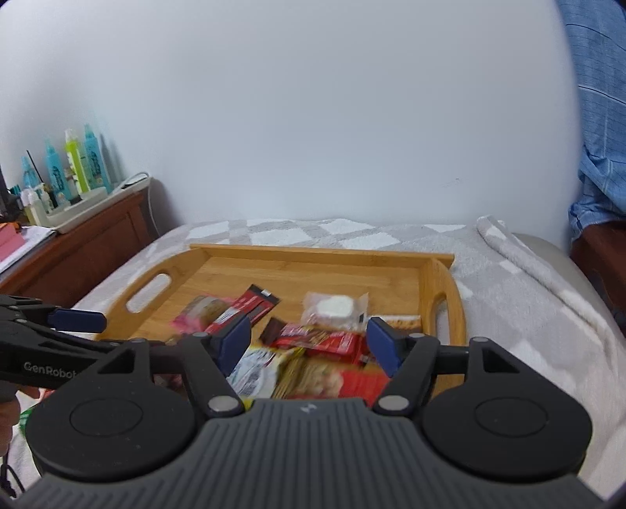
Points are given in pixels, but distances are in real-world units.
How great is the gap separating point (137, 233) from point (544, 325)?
0.766 m

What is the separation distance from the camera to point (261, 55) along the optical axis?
456 millimetres

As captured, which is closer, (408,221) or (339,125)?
(339,125)

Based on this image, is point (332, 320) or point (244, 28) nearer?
point (332, 320)

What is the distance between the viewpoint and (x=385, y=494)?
3.3 centimetres

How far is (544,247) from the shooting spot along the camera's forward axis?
1.255 ft

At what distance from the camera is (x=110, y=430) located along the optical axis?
4.0 centimetres

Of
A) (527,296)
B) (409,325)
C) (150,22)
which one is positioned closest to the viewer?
(409,325)

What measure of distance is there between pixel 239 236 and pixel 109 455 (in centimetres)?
49.5

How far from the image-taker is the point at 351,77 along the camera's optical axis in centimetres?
43.9

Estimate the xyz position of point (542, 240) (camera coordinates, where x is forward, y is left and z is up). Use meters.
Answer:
(0.409, -0.423, 0.017)

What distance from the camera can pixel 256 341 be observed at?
0.259 meters

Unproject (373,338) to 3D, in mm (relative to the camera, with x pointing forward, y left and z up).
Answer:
(120, -27, -38)

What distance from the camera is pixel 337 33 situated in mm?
401

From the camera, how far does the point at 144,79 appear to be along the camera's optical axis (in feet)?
1.766

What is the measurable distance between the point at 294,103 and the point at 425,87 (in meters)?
0.238

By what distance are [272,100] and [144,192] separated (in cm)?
40.7

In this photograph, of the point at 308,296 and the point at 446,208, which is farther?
the point at 446,208

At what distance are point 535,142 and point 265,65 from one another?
0.514m

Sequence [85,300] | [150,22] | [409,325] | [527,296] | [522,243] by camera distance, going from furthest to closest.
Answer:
[150,22] → [85,300] → [522,243] → [527,296] → [409,325]

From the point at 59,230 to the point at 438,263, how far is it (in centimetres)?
65.4

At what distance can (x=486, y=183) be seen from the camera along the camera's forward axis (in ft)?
1.482

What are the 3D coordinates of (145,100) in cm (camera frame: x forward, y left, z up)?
(56.6, 40.1, 36.5)
